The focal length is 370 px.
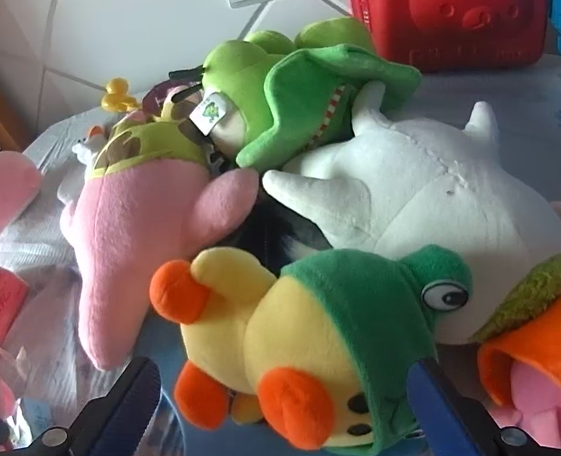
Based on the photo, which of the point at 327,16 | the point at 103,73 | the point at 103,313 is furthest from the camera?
the point at 103,73

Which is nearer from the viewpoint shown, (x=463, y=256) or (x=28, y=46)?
(x=463, y=256)

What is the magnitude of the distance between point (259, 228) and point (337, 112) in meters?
0.13

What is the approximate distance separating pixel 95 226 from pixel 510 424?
1.160ft

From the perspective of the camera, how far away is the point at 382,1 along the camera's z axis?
39.0 cm

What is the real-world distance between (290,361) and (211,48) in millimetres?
697

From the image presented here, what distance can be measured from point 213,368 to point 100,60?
2.519 ft

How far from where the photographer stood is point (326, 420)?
0.15 meters

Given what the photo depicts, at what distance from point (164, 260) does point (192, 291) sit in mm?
111

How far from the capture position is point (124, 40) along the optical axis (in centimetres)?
66.1

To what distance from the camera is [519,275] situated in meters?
0.17

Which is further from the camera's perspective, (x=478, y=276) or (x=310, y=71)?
(x=310, y=71)

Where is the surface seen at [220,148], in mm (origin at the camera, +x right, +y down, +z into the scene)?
(-57, -75, 336)

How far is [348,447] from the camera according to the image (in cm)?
17.9

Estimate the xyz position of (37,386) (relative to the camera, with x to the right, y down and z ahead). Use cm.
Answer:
(-27.1, 16.7, 30.9)

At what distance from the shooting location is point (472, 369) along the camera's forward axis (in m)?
0.23

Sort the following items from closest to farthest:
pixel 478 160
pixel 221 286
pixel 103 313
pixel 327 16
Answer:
pixel 221 286
pixel 478 160
pixel 103 313
pixel 327 16

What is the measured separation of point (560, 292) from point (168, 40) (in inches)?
30.39

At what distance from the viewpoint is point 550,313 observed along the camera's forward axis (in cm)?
17.0

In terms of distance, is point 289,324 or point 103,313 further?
point 103,313

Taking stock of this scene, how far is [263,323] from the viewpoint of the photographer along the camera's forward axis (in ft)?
0.60

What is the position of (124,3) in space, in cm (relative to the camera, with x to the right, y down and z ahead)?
(-31.5, -46.4, 59.3)

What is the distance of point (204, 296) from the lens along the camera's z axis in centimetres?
20.9
